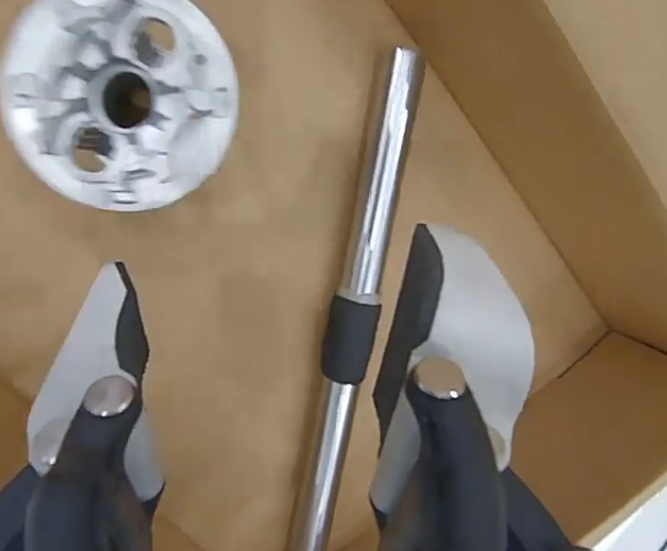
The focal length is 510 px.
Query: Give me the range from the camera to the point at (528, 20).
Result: Roughly 13.2 centimeters
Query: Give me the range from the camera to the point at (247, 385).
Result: Roughly 20.8 centimeters
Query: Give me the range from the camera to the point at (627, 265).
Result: Roughly 18.6 centimeters
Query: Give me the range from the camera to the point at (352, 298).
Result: Roughly 19.5 centimeters
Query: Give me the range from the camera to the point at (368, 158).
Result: Roughly 18.8 centimeters
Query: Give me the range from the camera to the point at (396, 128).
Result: Roughly 18.3 centimeters
